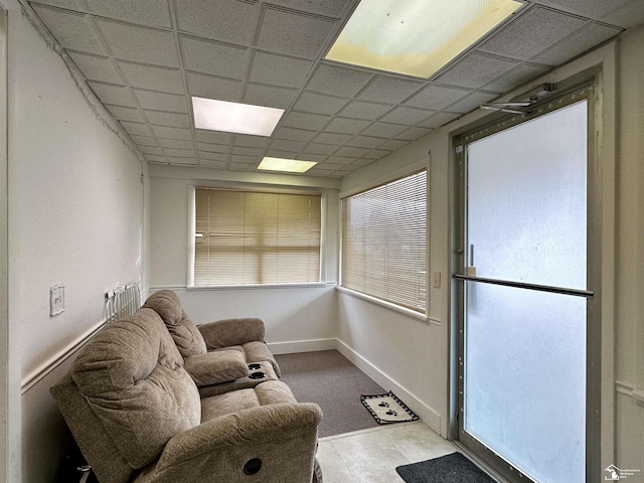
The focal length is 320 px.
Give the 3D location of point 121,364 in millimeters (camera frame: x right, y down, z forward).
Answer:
(-778, 478, 1259)

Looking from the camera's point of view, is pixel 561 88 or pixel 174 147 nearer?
pixel 561 88

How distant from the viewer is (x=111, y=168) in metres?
2.29

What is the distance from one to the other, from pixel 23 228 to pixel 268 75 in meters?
1.27

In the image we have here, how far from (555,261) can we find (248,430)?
1.75 metres

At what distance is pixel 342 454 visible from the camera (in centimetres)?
227

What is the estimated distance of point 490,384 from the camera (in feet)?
7.11

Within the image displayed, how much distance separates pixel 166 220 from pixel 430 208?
9.84 feet

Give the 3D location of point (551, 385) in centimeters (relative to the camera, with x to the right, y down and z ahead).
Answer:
(125, 78, 177)

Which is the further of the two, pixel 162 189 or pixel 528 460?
pixel 162 189

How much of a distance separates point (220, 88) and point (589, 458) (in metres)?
2.66

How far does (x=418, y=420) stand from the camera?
8.86 ft

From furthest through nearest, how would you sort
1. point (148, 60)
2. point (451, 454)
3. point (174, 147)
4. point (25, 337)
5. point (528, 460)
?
point (174, 147)
point (451, 454)
point (528, 460)
point (148, 60)
point (25, 337)

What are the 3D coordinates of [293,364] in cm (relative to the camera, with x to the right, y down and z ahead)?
(-35, 149, 394)

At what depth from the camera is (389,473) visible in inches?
81.7

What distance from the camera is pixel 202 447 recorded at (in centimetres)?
130

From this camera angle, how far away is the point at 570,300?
5.46 ft

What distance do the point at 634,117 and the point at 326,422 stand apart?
8.94ft

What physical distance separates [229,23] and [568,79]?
1.62 m

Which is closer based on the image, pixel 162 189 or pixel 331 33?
pixel 331 33

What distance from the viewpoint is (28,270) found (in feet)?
4.12

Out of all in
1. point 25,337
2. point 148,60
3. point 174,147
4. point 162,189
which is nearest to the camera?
point 25,337

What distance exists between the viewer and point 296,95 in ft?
6.33
